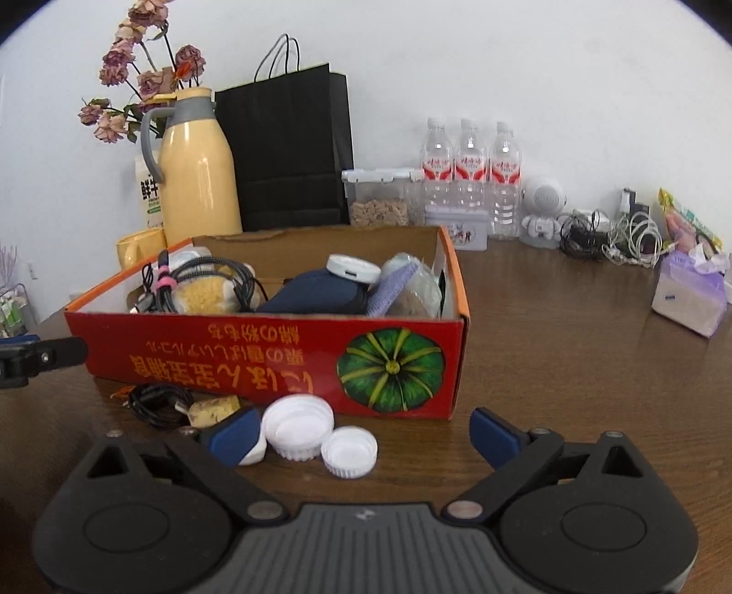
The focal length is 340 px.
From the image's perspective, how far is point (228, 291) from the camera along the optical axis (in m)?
0.27

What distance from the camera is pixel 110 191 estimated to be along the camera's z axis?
2.468 feet

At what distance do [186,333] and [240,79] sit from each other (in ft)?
2.24

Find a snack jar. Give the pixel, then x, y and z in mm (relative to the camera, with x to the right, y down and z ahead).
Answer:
(380, 197), at (22, -215, 522)

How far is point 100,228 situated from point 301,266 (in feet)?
3.04

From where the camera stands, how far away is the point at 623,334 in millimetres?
277

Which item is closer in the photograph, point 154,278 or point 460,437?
point 460,437

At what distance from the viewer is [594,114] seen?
1.505 ft

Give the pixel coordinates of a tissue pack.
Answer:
[691, 293]

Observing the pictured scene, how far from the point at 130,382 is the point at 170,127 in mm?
433

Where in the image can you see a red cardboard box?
[256,361]

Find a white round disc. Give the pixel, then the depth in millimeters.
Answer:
[352, 267], 240 millimeters

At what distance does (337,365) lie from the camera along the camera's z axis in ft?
0.62

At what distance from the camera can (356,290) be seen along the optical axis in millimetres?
223

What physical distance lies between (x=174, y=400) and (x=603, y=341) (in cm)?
36.8

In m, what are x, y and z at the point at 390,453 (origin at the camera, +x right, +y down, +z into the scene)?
(0.013, 0.070, 0.183)

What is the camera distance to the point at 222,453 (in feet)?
0.32

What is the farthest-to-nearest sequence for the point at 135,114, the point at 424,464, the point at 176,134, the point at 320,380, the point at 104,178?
1. the point at 104,178
2. the point at 135,114
3. the point at 176,134
4. the point at 320,380
5. the point at 424,464

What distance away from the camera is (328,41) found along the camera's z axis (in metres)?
0.50

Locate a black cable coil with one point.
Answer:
[156,402]

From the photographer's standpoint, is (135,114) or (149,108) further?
(135,114)

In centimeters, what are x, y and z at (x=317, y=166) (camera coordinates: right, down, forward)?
(-8.5, -28.0, 53.2)

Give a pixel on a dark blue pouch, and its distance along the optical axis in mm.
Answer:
[316, 293], 225 mm
